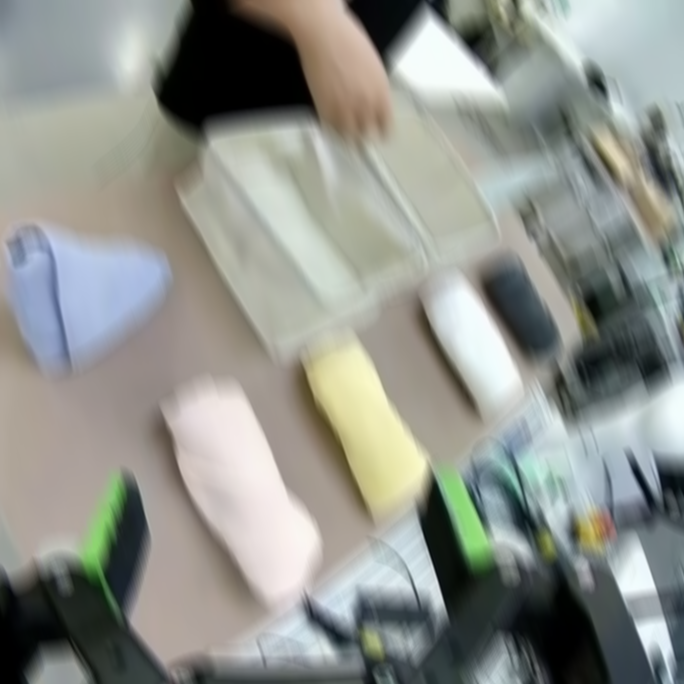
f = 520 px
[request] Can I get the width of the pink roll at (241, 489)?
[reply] Maybe 0.093 meters.
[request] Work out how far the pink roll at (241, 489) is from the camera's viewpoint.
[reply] Looks like 0.529 meters.
